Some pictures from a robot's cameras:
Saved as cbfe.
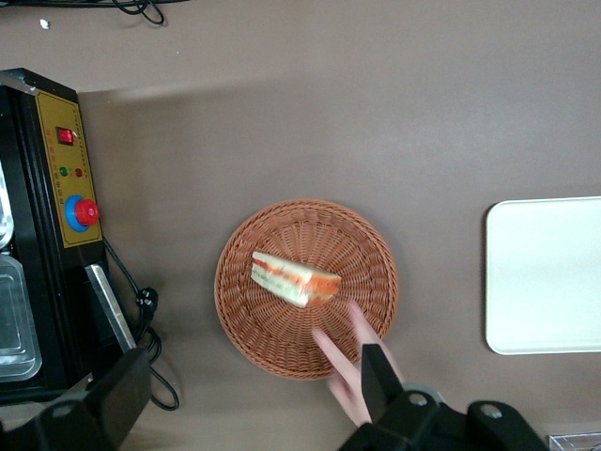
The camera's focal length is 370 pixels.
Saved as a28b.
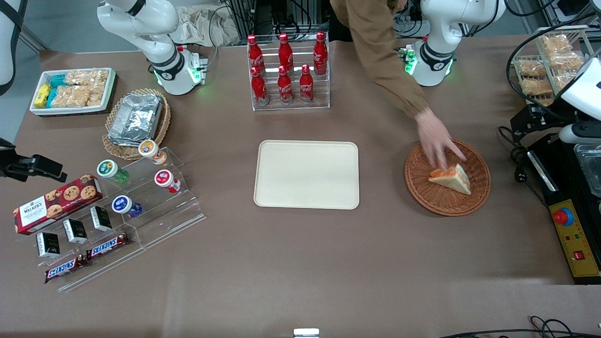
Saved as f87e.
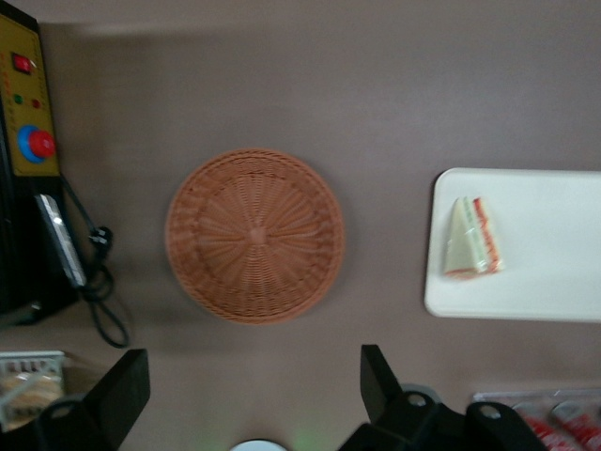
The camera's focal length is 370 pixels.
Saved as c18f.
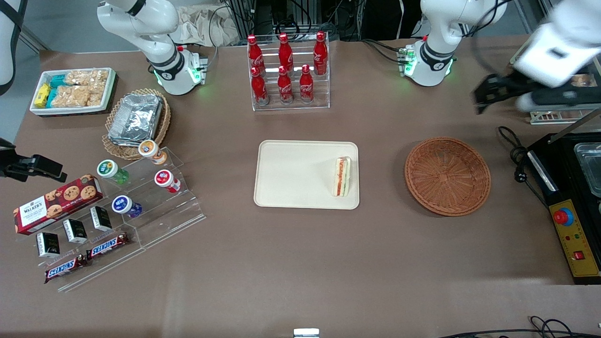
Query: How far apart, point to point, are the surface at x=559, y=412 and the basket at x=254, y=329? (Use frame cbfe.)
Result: About 55.4 centimetres.
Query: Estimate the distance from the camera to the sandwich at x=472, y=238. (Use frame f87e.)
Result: About 62.3 centimetres.
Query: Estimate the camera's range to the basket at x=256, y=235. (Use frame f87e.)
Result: About 63.6 centimetres.
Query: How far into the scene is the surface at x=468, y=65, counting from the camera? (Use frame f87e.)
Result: About 60.4 centimetres.
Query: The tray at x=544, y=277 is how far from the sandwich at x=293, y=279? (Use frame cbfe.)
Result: About 43.0 centimetres.
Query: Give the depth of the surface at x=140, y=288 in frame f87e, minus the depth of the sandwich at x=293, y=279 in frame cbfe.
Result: 12.4 centimetres.
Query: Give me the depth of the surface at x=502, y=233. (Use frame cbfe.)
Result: About 60.9 centimetres.
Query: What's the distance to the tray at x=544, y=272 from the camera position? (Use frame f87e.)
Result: About 65.1 centimetres.
